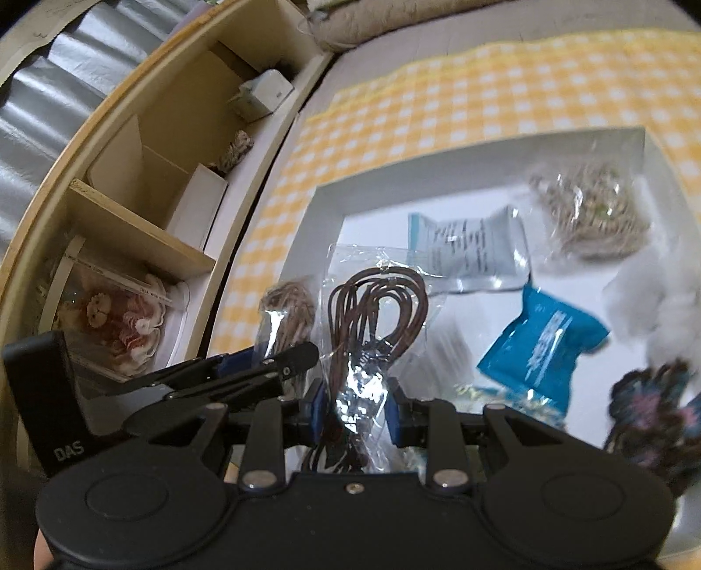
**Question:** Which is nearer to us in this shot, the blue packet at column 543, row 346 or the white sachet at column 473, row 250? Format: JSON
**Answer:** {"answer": "blue packet"}

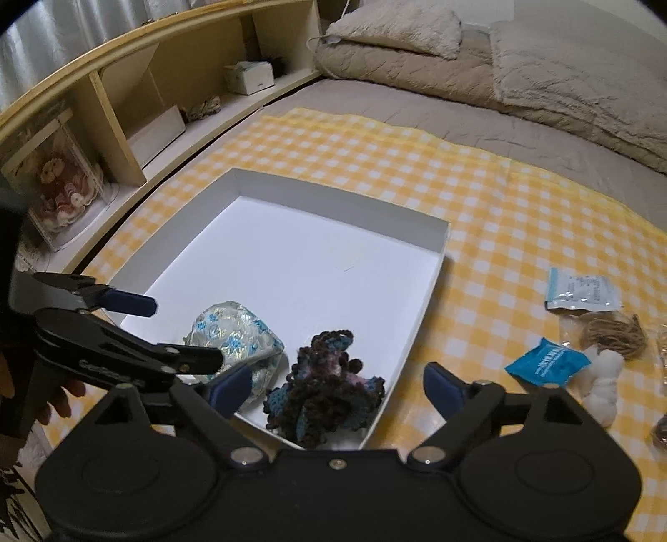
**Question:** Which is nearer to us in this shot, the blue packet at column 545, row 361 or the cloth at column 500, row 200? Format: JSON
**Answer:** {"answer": "blue packet"}

